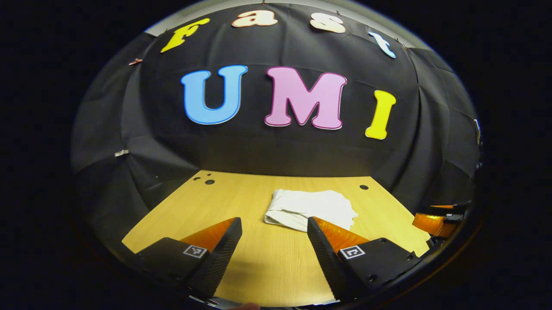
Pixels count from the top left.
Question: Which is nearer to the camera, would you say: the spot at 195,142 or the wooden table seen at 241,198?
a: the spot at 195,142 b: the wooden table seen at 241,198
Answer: b: the wooden table seen at 241,198

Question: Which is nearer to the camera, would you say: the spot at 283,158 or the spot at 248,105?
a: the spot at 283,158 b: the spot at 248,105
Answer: b: the spot at 248,105

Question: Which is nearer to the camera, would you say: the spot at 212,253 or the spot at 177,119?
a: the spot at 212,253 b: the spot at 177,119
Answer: a: the spot at 212,253

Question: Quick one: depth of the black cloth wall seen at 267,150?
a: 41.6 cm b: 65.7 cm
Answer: b: 65.7 cm

